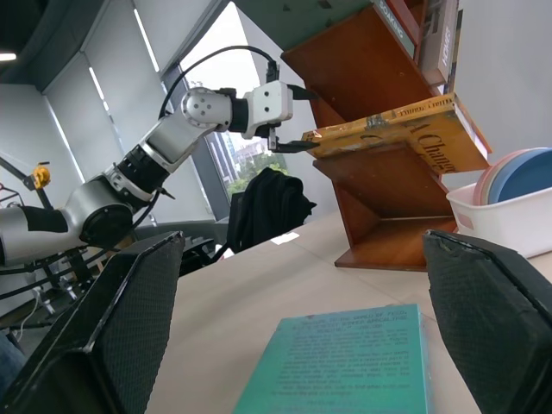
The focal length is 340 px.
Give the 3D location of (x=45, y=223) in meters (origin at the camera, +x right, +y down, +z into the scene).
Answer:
(-0.247, 0.018, 0.366)

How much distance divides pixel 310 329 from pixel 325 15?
363 millimetres

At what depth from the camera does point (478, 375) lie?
72 millimetres

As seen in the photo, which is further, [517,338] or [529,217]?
[529,217]

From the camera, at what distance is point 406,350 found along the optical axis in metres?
0.280

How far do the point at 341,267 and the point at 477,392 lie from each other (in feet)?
1.522

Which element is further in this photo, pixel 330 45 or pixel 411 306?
pixel 330 45

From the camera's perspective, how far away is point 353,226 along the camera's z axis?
0.578 meters

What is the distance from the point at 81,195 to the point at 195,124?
0.512 feet

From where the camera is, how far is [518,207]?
1.188ft

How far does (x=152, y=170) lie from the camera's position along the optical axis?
0.405 m

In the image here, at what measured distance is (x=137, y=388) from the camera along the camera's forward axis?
68 millimetres

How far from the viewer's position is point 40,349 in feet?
0.185

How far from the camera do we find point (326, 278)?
0.516m

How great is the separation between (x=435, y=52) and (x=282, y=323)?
39.7 centimetres

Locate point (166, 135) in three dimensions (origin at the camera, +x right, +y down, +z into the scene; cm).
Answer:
(-12.3, -8.4, 39.9)

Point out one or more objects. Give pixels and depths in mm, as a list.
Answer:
- book (405, 129): 398 mm
